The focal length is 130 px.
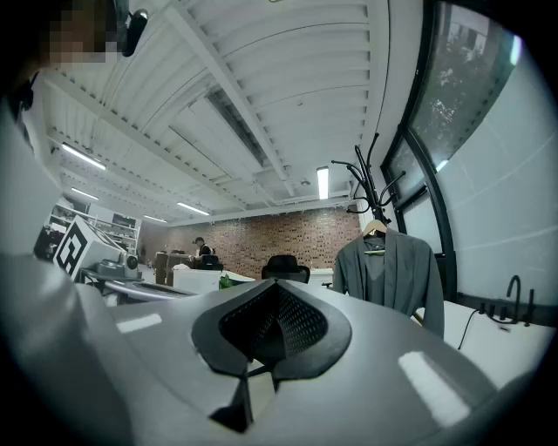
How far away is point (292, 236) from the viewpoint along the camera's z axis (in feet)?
11.978

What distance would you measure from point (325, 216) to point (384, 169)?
1884 millimetres

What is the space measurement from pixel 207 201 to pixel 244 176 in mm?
2551

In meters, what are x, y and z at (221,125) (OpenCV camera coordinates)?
(-0.670, -1.106, 1.307)

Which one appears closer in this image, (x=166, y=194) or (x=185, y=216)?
(x=166, y=194)

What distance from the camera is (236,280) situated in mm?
3176

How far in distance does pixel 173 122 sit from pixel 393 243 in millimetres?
2256

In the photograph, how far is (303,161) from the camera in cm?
242.4

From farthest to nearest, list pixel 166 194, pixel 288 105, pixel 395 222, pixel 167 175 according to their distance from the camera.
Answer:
pixel 166 194 → pixel 167 175 → pixel 395 222 → pixel 288 105

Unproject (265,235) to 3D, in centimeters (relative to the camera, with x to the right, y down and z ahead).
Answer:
(-38.8, 50.8, 392.9)

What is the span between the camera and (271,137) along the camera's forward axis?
1.882 m

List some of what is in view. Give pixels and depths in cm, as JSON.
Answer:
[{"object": "robe", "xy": [388, 271], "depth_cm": 36.8}]

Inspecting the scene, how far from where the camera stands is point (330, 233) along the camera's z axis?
3.330 metres

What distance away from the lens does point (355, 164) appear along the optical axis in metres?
2.401

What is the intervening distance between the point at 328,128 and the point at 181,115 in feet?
6.436

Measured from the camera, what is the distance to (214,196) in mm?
3785

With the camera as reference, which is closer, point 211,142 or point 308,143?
point 211,142

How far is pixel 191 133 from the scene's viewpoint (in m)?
1.349
